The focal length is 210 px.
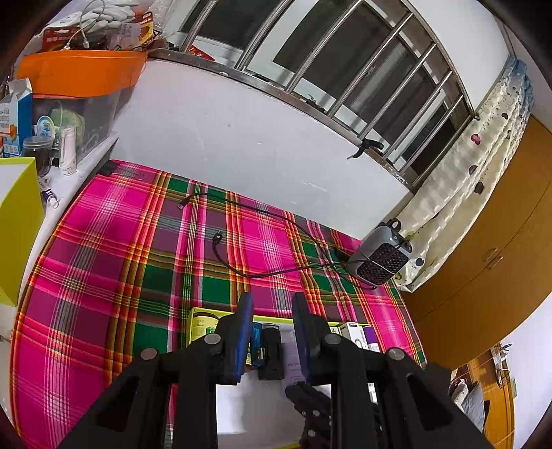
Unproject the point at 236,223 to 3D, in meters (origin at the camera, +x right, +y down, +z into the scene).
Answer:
(-0.064, -0.034, 0.363)

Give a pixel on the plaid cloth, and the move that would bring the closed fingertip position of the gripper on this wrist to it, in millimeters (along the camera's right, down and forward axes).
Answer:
[104, 259], offset (-205, -15, 64)

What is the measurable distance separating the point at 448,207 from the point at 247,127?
82.4cm

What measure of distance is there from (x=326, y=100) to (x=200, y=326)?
633 mm

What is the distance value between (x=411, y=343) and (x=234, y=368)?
508 mm

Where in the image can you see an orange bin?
(79, 72)

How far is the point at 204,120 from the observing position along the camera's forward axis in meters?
0.432

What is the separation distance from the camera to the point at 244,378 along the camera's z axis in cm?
19.4

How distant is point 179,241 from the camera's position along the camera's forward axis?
0.909 feet

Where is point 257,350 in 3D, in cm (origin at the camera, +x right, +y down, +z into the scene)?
(-1.7, 11.3, 20.2)

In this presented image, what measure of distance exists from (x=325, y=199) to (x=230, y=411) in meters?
0.675

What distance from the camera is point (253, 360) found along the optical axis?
19.2 centimetres

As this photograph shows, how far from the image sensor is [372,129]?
615mm

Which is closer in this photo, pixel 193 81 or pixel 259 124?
pixel 193 81

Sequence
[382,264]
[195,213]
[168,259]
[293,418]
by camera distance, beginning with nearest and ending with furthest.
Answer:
[293,418], [168,259], [195,213], [382,264]

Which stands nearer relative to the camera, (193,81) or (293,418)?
(293,418)

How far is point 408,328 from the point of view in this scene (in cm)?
42.6

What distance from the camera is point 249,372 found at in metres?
0.202

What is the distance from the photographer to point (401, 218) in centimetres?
79.6
